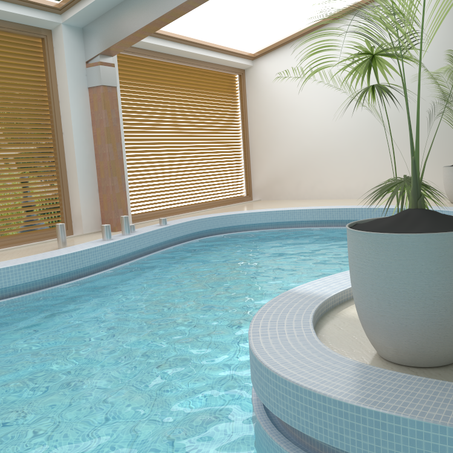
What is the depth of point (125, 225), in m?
7.12
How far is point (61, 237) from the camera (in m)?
6.77
